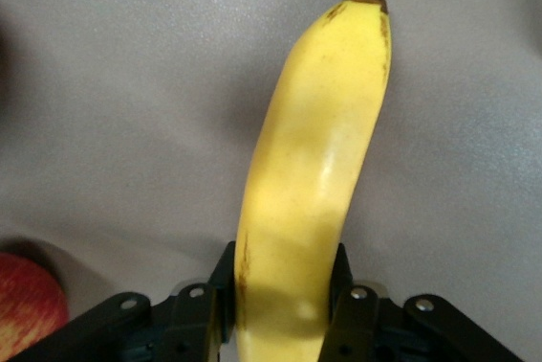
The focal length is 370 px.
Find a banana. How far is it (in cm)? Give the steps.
Position in the image: (326, 102)
Endpoints: (252, 163), (354, 188)
Size in pixels = sqrt((354 - 252)^2 + (188 - 163)^2) = 105 px
Physical size ≈ 3.6 cm
Distance = focal length * physical size / size in pixels = 370 * 3.6 / 105 = 12.7 cm
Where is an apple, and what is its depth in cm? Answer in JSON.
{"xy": [32, 299], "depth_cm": 14.1}
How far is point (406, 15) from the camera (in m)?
0.14
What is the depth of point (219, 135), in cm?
15.4
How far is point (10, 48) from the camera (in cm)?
14.5
